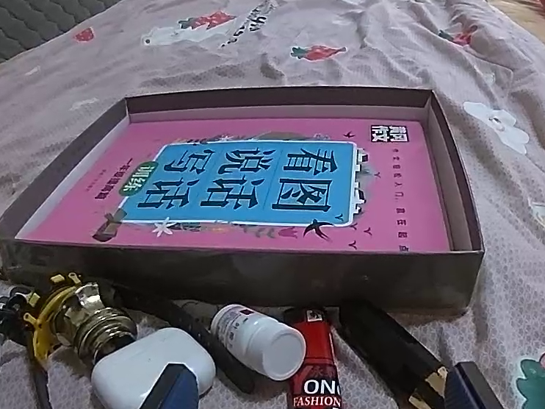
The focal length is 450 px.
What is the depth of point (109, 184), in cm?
33.2
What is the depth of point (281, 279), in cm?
23.2
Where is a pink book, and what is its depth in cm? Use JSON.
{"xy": [248, 187], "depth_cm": 31.6}
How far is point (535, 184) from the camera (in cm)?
32.4
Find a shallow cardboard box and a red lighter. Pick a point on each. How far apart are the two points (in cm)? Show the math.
Shallow cardboard box: pixel (248, 276), depth ≈ 23.2 cm
Red lighter: pixel (318, 386), depth ≈ 20.1 cm
Difference in the image plane ≈ 6.1 cm
Depth difference = 23.2 - 20.1 = 3.1 cm
Total distance = √(difference in the image plane² + depth difference²) = √(6.1² + 3.1²) = 6.8 cm
